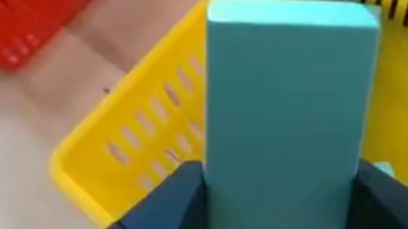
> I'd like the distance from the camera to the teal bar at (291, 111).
That's 3.4 in.
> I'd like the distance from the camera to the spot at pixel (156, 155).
That's 7.2 in.
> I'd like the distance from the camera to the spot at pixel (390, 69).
That's 7.9 in.
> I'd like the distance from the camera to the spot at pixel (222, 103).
That's 3.4 in.
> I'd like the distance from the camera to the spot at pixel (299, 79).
That's 3.3 in.
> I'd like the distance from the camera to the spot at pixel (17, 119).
That's 9.3 in.
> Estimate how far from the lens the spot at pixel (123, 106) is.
Its depth is about 6.4 in.
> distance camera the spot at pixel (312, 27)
It's about 3.1 in away.
